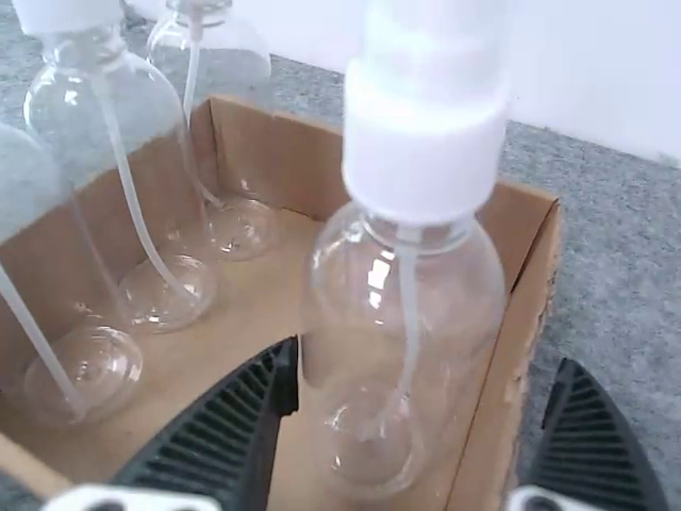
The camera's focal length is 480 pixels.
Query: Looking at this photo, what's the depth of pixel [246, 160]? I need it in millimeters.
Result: 232 millimeters
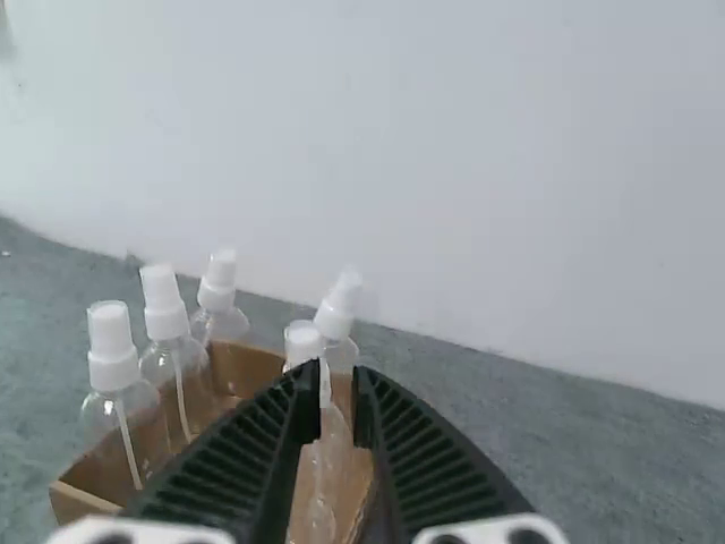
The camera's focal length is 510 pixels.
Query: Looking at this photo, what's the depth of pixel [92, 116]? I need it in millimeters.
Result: 563 millimeters
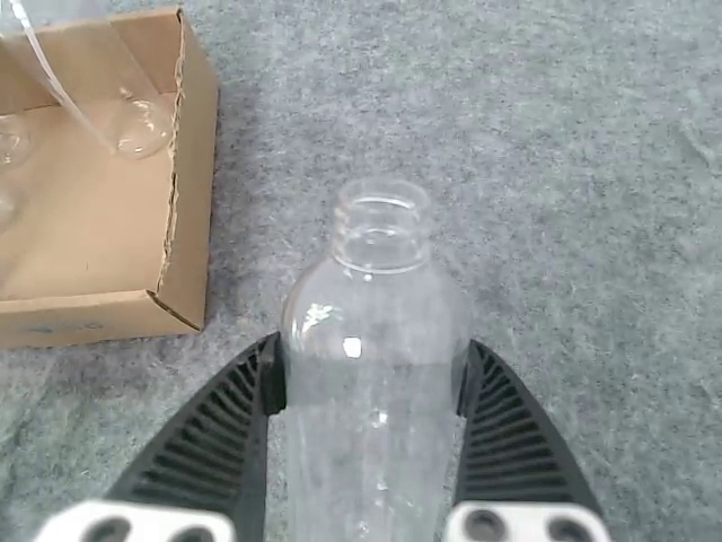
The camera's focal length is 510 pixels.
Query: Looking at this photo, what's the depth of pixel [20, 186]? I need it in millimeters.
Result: 311 millimeters
